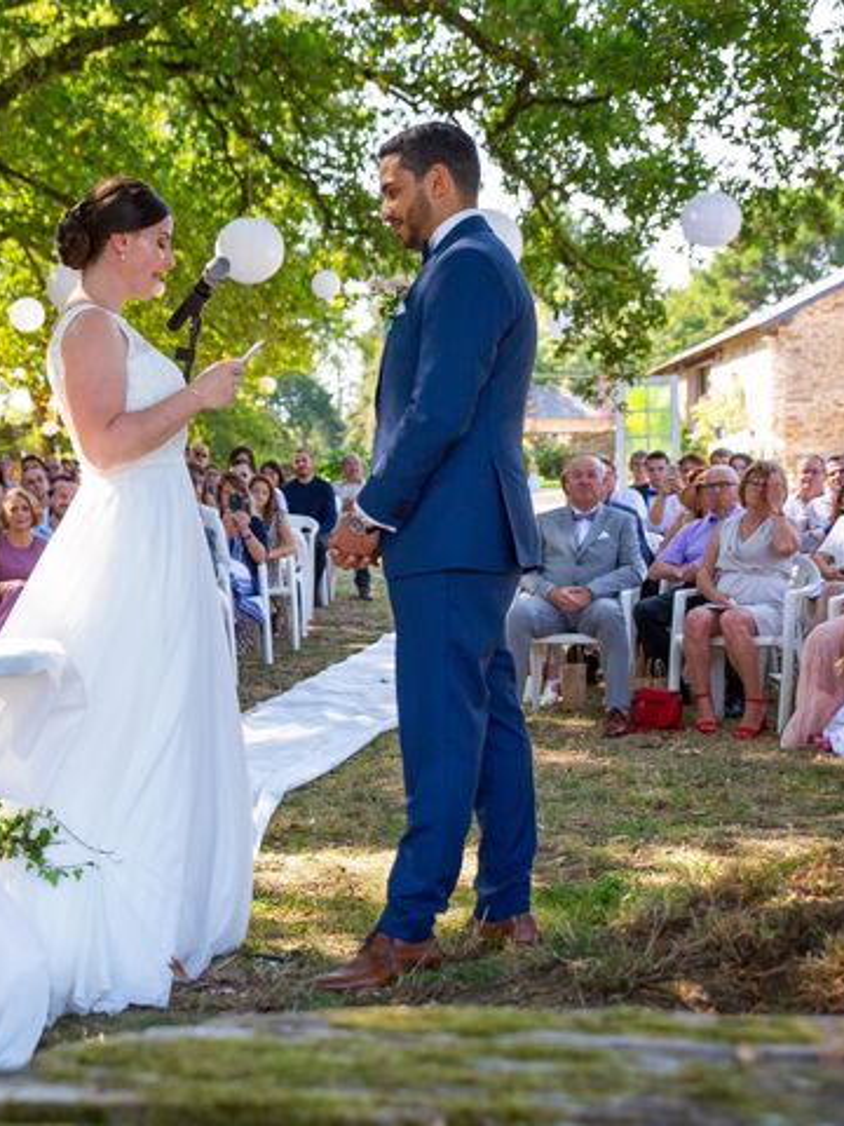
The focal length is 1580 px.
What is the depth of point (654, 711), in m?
9.359
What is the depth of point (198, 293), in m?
4.691
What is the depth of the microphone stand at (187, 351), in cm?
491.0
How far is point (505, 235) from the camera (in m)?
9.945
